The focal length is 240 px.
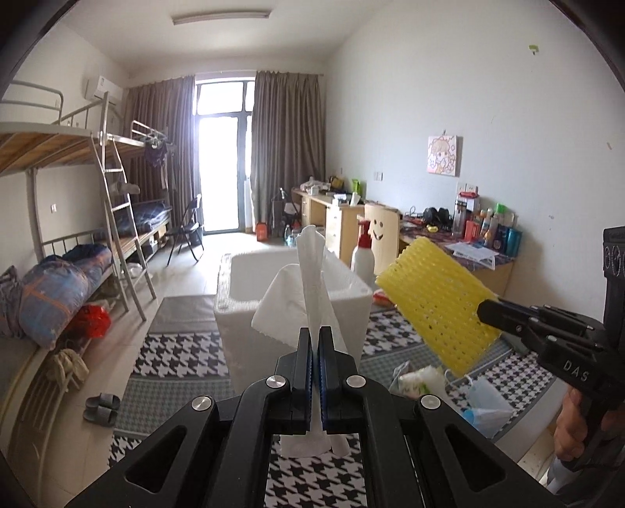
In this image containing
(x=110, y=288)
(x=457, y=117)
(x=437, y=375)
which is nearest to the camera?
(x=437, y=375)

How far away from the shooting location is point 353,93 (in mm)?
2403

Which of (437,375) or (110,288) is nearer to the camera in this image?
(437,375)

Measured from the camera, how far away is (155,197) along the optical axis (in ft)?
9.86

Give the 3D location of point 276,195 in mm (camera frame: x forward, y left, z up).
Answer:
(3350, 551, 1116)

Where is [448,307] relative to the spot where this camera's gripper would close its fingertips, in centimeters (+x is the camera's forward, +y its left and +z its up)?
(4.0, -10.8, 0.6)

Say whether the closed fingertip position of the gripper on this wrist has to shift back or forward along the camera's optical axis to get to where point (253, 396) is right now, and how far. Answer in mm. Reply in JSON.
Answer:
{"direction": "back", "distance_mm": 63}

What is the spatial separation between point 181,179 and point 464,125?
3571mm

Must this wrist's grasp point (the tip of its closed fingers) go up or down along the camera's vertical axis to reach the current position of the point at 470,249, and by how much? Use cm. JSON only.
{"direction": "up", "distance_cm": 15.0}

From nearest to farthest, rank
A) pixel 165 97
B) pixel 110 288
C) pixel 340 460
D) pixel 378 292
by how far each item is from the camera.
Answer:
pixel 340 460 < pixel 378 292 < pixel 110 288 < pixel 165 97

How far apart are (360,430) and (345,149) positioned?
10.850ft

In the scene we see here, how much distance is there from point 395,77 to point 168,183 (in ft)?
10.61

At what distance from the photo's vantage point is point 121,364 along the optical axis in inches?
42.77

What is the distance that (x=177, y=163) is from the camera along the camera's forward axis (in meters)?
2.92

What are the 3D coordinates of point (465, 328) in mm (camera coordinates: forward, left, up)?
(160, -119, -45)

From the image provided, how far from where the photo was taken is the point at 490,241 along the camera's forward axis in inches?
41.98

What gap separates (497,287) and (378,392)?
132.6cm

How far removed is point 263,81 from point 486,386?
4.21 metres

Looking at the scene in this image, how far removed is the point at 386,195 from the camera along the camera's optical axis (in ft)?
7.22

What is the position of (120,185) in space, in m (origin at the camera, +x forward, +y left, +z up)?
(1.380, 1.575, 0.705)

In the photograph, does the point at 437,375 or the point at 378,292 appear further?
the point at 378,292

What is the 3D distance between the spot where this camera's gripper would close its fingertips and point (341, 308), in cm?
12.7

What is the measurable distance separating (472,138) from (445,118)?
0.30 metres

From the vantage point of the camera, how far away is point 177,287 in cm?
207.5

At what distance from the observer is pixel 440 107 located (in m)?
1.28

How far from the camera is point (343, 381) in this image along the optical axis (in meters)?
0.08

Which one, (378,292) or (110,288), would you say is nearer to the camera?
(378,292)
